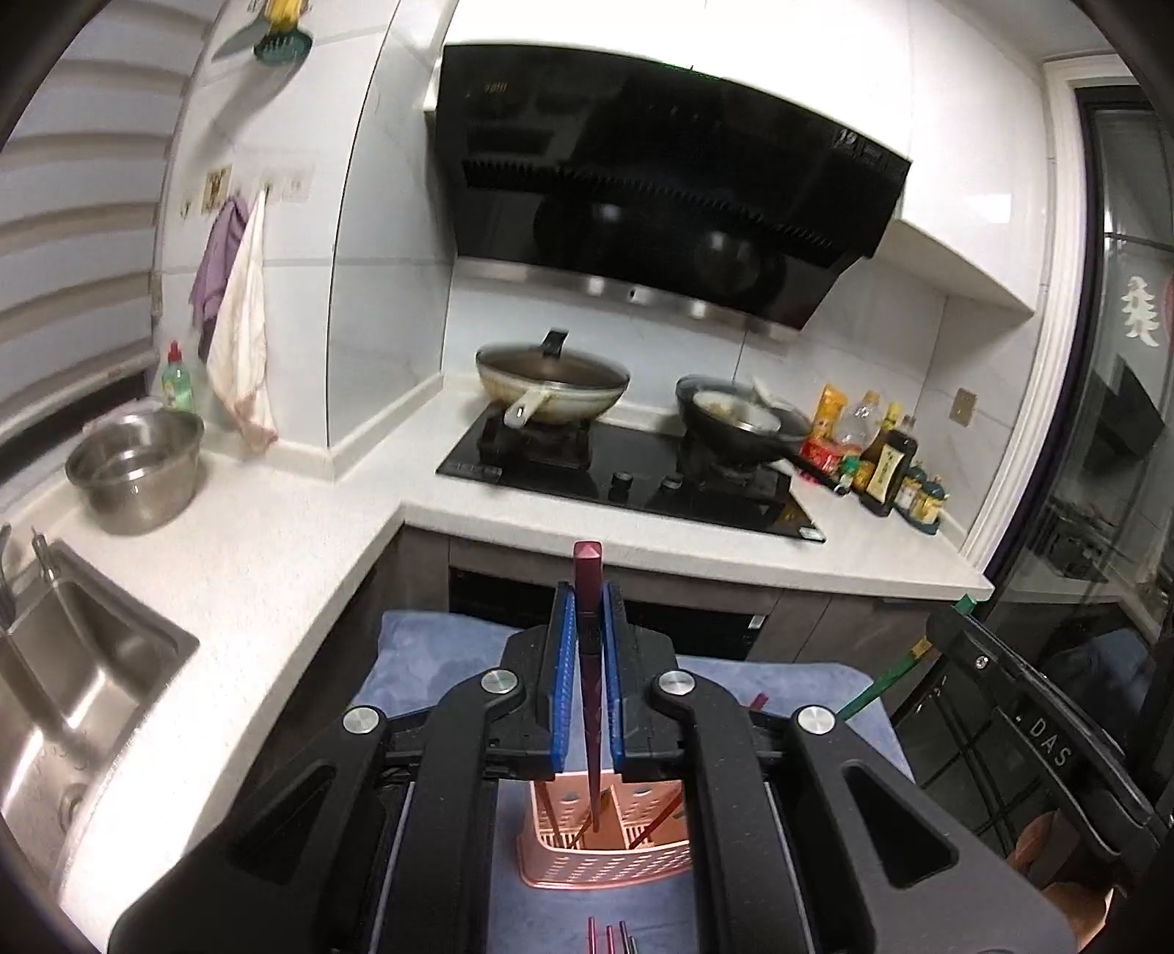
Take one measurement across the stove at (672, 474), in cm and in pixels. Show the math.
Physical size ≈ 71.6 cm
Edge pixels: (462, 438), (791, 495)
Size in pixels = √((791 - 462)² + (495 - 438)²) = 334 px
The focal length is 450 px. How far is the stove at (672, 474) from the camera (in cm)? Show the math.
Distance from the camera = focal length · physical size / size in pixels = 450 · 71.6 / 334 = 96.5 cm
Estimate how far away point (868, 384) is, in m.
1.159
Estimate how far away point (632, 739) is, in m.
0.068
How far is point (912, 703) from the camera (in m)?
0.949
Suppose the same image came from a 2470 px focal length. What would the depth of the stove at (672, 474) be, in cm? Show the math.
Distance from the camera = focal length · physical size / size in pixels = 2470 · 71.6 / 334 = 529.5 cm
